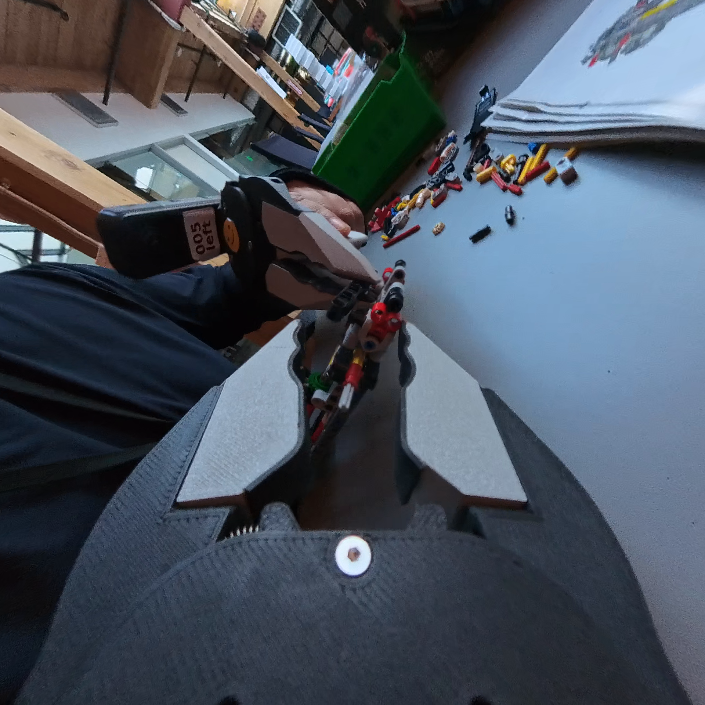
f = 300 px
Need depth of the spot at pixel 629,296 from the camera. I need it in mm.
about 129 mm
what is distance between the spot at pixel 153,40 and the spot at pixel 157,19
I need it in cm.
about 23 cm
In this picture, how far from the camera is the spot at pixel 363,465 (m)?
about 0.21 m
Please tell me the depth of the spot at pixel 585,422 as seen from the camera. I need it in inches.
about 5 in
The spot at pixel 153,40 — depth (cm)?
about 383 cm
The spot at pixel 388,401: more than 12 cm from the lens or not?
yes
